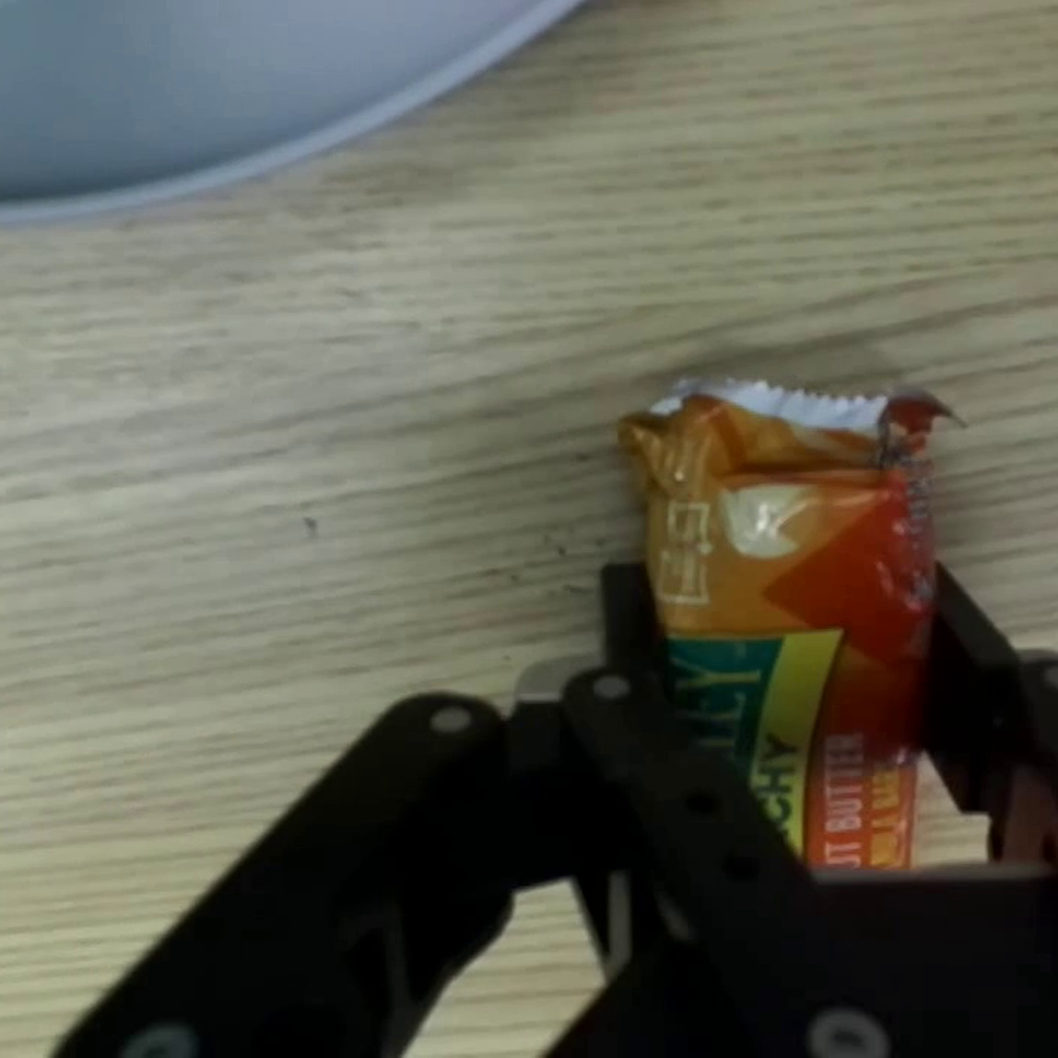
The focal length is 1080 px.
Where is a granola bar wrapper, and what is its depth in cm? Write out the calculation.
Pixel: (782, 472)
Endpoints: (659, 617), (929, 632)
Apparent size = √((929 − 659)² + (632 − 617)²) = 270 px
True size ≈ 3.7 cm
Distance = focal length × true size / apparent size = 1080 × 3.7 / 270 = 14.8 cm
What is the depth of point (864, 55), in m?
0.15
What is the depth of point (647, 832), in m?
0.10
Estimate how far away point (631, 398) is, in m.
0.16
